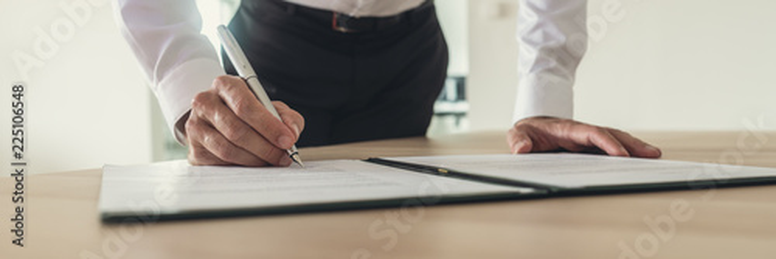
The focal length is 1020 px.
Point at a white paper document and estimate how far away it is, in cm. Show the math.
Location: (270, 188)
Opposite edges: (103, 188), (531, 191)
Span in the image = sqrt((531 - 103)^2 + (191 - 188)^2) = 428 px
True span ≈ 27.0 cm
Depth = focal length * true span / span in the image = 1020 * 27.0 / 428 = 64.3 cm
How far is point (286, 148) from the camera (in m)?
0.776
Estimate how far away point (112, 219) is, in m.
0.557
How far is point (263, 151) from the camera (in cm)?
78.3
